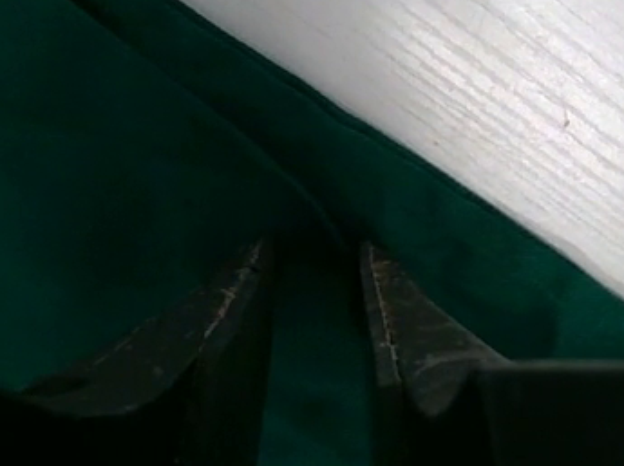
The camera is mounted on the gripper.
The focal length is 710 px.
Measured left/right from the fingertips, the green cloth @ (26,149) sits 6cm left.
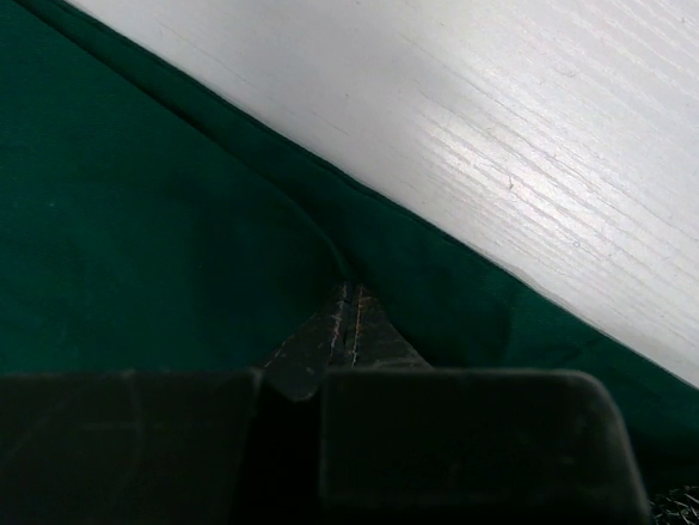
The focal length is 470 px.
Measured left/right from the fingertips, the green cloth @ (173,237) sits 6cm left.
